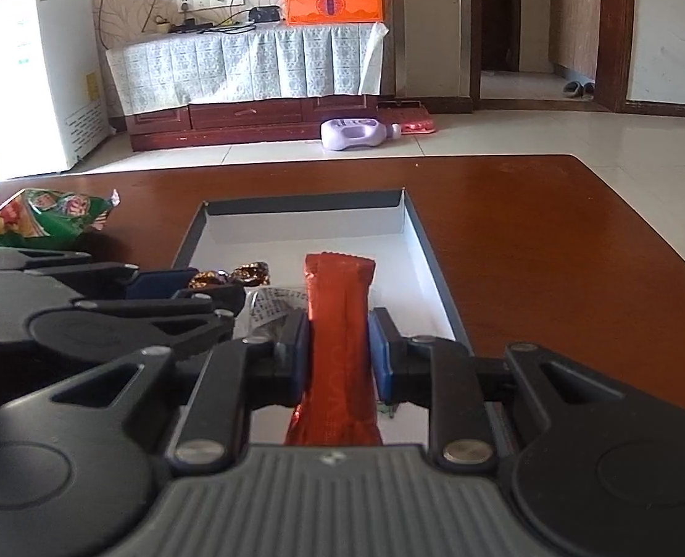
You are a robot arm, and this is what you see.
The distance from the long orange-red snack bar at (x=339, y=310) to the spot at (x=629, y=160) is 2.05 m.
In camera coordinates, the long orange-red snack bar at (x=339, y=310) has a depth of 0.13 m.
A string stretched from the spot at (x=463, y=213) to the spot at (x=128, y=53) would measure 1.86 m.
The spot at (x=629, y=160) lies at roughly 1.67 m from the camera.
